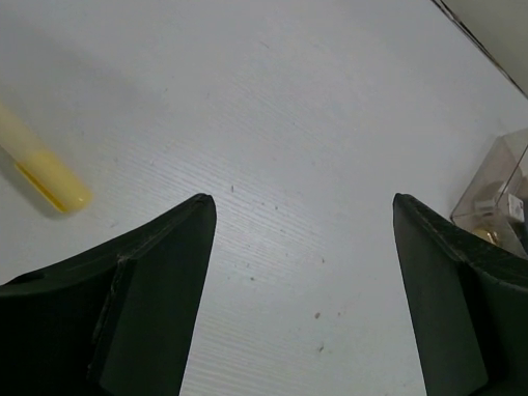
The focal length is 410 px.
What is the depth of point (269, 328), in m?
0.316
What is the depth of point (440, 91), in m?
0.565
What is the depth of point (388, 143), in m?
0.465
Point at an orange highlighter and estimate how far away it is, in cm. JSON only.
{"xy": [57, 182], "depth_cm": 23.8}
